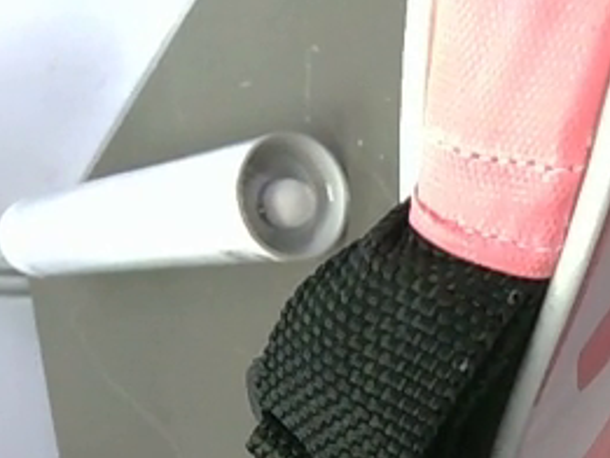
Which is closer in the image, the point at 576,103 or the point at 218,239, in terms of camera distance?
the point at 576,103

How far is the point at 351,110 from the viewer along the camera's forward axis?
50.2 cm

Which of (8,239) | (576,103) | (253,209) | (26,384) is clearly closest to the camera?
(576,103)

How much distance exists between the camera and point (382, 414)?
9.3cm

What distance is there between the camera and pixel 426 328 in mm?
94

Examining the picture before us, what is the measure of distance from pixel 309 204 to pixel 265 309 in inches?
3.78

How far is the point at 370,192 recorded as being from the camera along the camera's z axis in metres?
0.483

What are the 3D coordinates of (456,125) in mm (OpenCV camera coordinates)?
(15, -10, 93)

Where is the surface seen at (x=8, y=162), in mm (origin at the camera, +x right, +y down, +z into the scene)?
(-243, -52, 837)

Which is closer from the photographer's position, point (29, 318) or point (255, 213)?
point (255, 213)

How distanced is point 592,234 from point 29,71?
0.699 meters

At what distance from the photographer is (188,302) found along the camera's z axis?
0.653 metres

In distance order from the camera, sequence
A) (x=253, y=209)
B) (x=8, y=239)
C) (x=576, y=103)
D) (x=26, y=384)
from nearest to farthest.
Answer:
(x=576, y=103), (x=253, y=209), (x=8, y=239), (x=26, y=384)

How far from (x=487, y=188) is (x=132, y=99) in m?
0.680

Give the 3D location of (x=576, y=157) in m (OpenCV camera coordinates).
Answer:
(0.026, -0.007, 0.088)

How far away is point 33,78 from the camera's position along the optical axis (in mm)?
749

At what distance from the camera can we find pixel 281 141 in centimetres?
48.7

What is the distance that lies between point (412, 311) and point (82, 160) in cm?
77.6

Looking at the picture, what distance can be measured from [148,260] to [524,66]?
52.4cm

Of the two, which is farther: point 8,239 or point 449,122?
point 8,239

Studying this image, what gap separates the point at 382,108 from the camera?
0.480 meters

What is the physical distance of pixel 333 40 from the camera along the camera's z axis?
1.708ft

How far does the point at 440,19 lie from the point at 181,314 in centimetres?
58.4
